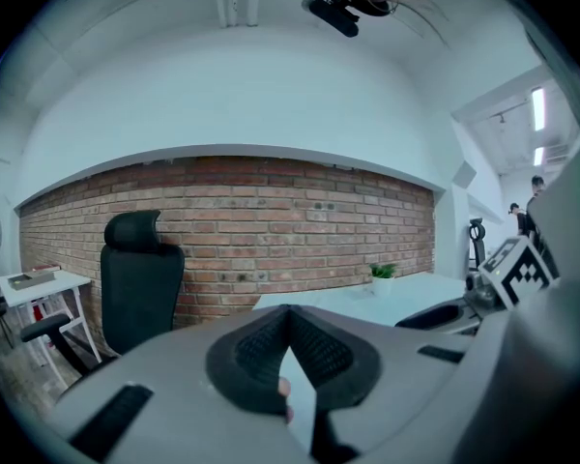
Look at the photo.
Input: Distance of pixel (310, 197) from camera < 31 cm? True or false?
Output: False.
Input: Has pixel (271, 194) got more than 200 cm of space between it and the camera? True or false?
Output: False.
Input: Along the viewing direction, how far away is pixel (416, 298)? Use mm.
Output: 519 mm.
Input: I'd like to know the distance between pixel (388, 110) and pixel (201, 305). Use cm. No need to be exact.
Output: 159 cm.
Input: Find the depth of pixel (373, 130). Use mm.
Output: 653 mm.
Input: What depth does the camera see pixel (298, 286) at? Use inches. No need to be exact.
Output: 28 in.
